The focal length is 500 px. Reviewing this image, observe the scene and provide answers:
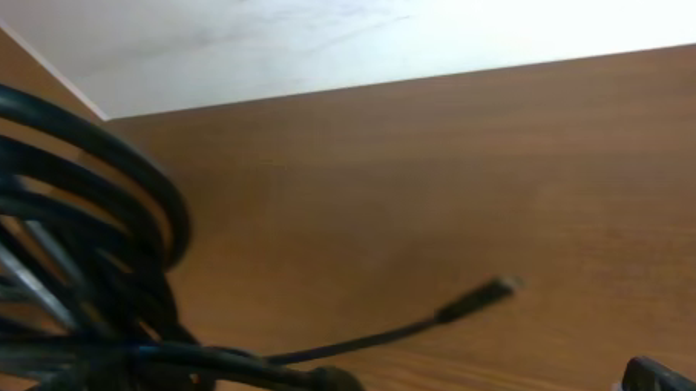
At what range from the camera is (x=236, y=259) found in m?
0.62

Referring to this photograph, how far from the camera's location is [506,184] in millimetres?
508

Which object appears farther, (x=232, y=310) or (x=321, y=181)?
(x=321, y=181)

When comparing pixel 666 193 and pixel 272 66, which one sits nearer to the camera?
pixel 666 193

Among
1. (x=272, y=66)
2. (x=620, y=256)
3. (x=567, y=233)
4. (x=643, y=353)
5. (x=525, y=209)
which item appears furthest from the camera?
(x=272, y=66)

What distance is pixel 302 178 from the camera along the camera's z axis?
2.175 ft

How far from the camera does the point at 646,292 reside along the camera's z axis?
1.244ft

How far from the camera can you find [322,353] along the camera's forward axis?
481 mm

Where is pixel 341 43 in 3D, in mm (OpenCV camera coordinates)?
(-8, -208, 688)

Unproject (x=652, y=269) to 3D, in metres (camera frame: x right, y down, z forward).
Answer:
(0.249, 0.060, 0.388)

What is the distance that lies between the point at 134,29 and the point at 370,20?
0.41m

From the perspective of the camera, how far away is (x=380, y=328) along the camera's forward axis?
469mm

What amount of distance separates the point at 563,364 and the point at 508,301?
71 mm

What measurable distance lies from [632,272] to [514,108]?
246 mm

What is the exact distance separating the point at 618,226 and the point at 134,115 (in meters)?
0.92

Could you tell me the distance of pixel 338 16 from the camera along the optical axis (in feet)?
2.14

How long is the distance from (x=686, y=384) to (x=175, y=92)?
93.5 cm

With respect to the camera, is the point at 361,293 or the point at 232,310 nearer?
the point at 361,293

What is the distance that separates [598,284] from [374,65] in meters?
0.43

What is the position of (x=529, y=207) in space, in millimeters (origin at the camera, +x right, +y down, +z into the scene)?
(179, 12, 478)

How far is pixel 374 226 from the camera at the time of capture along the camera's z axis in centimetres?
55.5

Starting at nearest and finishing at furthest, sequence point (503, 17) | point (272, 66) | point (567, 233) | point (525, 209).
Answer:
point (567, 233)
point (525, 209)
point (503, 17)
point (272, 66)

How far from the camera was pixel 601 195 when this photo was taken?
450 millimetres
